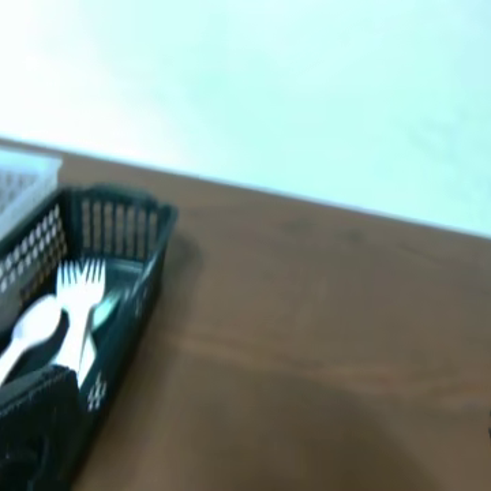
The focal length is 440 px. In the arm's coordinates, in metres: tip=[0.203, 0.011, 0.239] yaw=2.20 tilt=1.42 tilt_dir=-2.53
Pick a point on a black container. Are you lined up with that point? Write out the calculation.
Black container: at (109, 295)
Where the gripper would land if it went straight down: below the image
Offset right in the image ≈ -0.149 m
Offset up in the image ≈ 0.284 m
Image right, in the arm's axes = (cos(yaw), sin(yaw)) = (cos(2.20), sin(2.20)) = (-0.589, 0.808)
Image up, in the arm's axes = (-sin(yaw), cos(yaw)) = (-0.808, -0.589)
Move = offset right × image right + offset up × image up = -0.149 × (-0.589, 0.808) + 0.284 × (-0.808, -0.589) = (-0.142, -0.288) m
Goal = tip + move = (0.203, 0.011) + (-0.142, -0.288) = (0.061, -0.277) m
Distance to move = √((-0.142)² + (-0.288)²) = 0.321 m
Lined up (within 0.02 m)? 0.321 ≥ 0.02, so no
